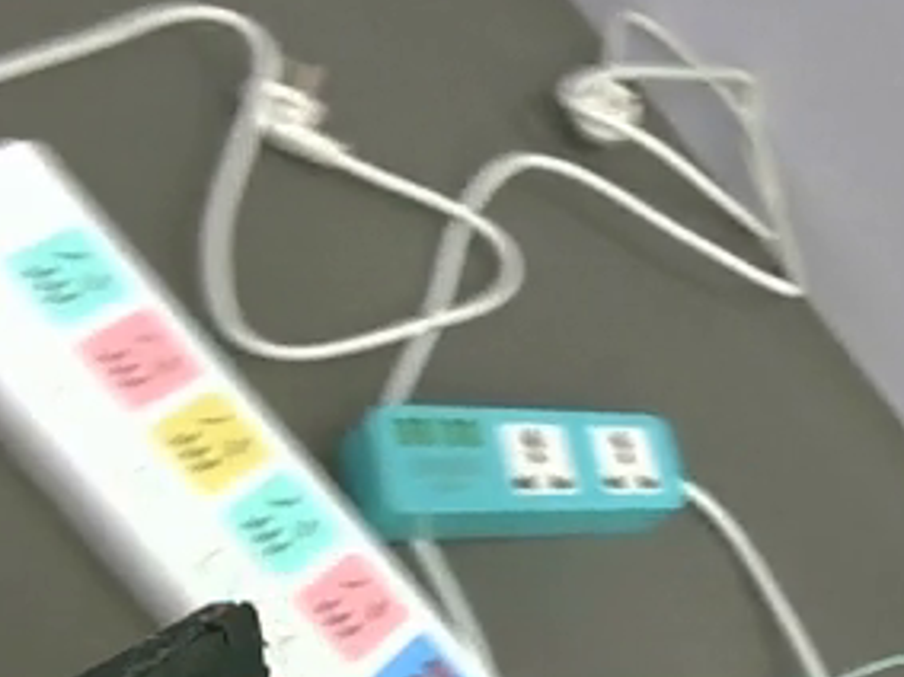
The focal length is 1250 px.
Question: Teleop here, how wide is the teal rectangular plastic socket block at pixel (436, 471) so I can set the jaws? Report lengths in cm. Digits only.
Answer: 5.5

